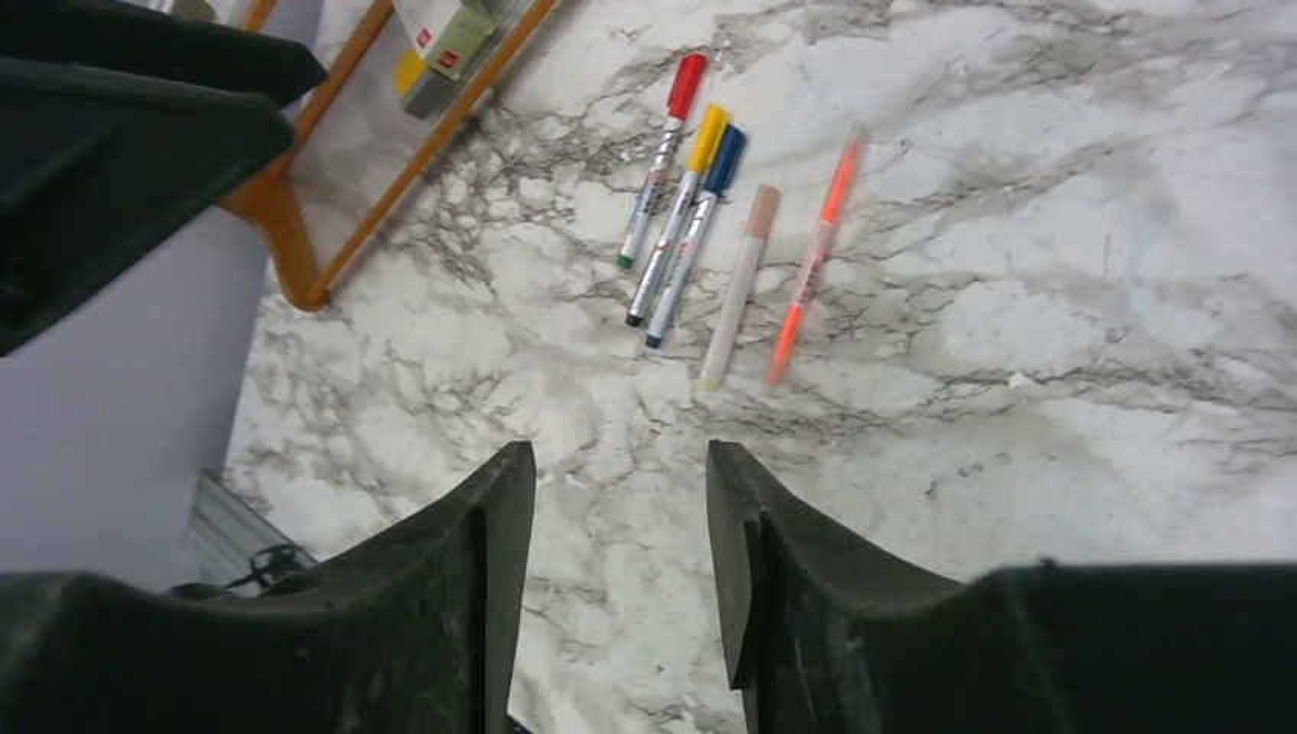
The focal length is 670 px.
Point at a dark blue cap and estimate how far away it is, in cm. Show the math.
Location: (722, 158)
Endpoints: (714, 193), (738, 130)
Span in the image = sqrt((738 - 714)^2 + (193 - 130)^2) = 67 px
True span ≈ 4.0 cm
Distance = focal length * true span / span in the image = 670 * 4.0 / 67 = 40.0 cm
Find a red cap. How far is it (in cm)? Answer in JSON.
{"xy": [685, 84], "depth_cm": 41.6}
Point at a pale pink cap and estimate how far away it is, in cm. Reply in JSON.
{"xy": [759, 211], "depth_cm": 38.3}
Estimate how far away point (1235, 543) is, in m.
0.26
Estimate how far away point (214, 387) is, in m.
0.74
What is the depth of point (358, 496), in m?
0.59
